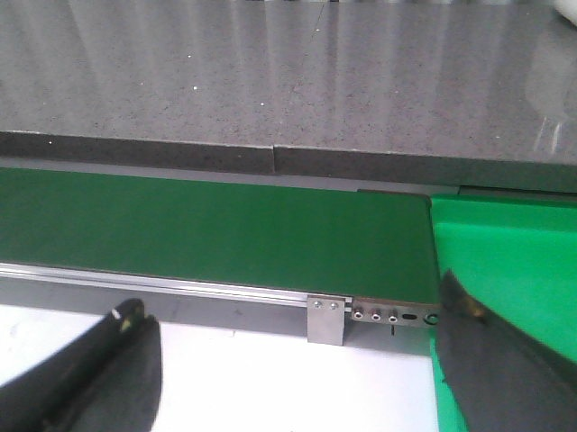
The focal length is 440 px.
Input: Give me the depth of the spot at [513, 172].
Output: roughly 50.0 centimeters
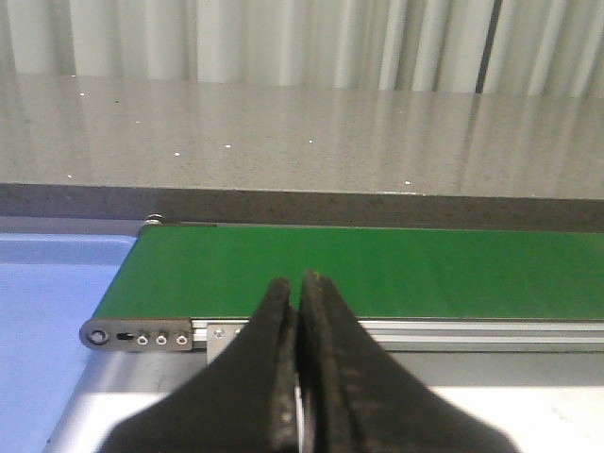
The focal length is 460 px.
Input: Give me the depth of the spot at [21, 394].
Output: roughly 36.2 centimeters
